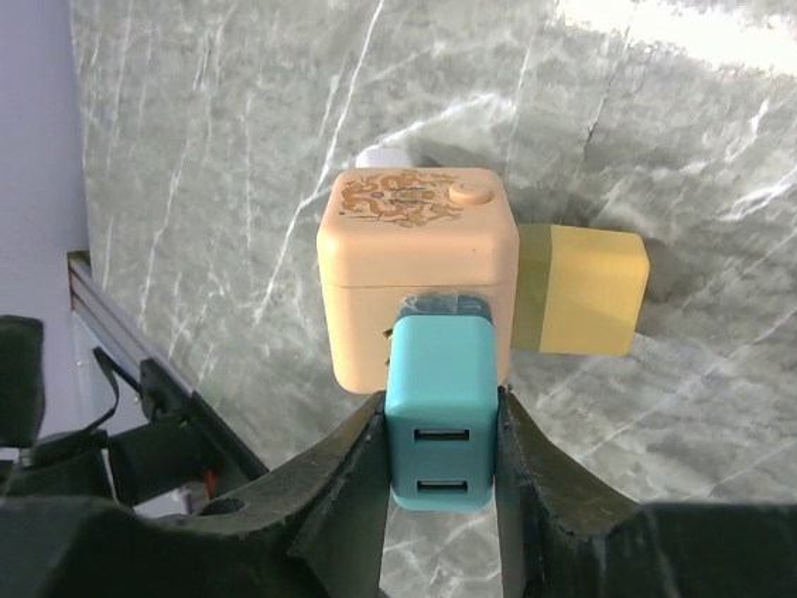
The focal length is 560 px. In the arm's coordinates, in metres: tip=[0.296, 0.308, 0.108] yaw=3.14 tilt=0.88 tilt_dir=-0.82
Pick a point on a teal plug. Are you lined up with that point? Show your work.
Teal plug: pixel (441, 388)
Where the gripper would land if lowered vertically: (554, 355)
Gap right in the image ≈ 0.013 m (measured in the arm's xy plane; from this camera angle, the point appears left of the landing spot)
Gap up in the image ≈ 0.012 m (measured in the arm's xy plane; from this camera angle, the point appears below the landing spot)
Image right, in the arm's axes = (cos(yaw), sin(yaw)) = (cos(3.14), sin(3.14)) = (-1.000, 0.002)
Image up, in the arm's axes = (-sin(yaw), cos(yaw)) = (-0.002, -1.000)
Move = gap right * image right + gap up * image up = 0.013 * (-1.000, 0.002) + 0.012 * (-0.002, -1.000) = (-0.013, -0.012) m
Goal = tip + move = (0.296, 0.308) + (-0.013, -0.012) = (0.283, 0.296) m
Distance to move = sqrt((-0.013)^2 + (-0.012)^2) = 0.018 m
Lined up (within 0.02 m)? 0.018 < 0.02, so yes
